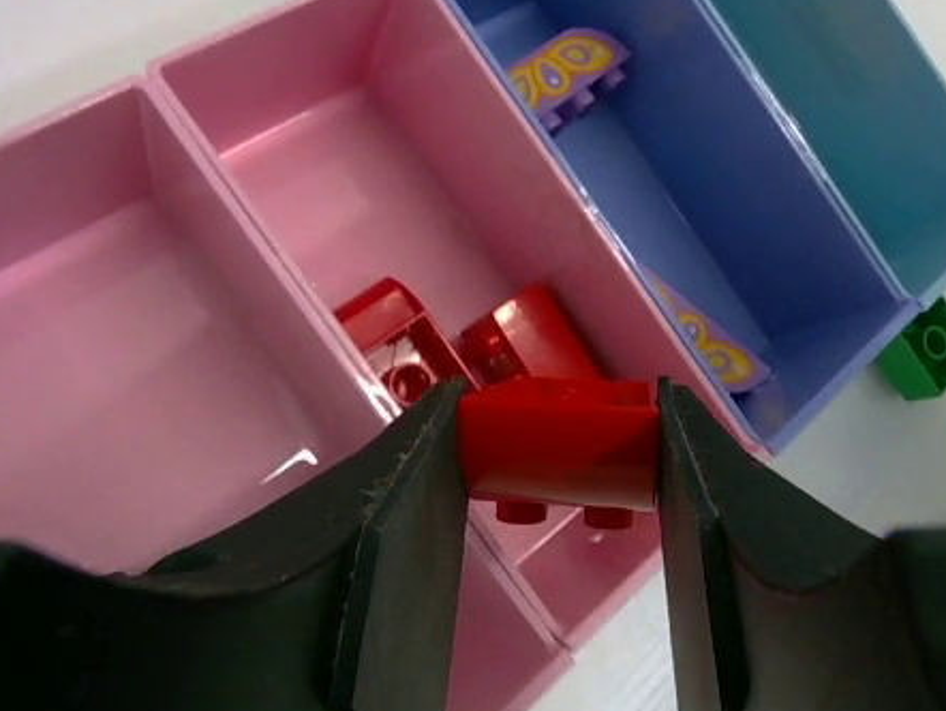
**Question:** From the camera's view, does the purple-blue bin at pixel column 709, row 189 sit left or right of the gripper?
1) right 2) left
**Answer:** 1

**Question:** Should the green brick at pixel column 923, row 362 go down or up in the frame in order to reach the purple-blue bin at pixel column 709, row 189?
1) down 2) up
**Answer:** 2

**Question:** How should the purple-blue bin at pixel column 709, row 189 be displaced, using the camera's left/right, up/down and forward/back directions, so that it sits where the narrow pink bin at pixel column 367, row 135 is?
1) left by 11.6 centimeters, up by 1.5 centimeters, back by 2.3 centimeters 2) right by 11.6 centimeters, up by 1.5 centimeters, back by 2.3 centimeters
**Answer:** 1

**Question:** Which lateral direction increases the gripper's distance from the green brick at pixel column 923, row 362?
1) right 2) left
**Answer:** 2

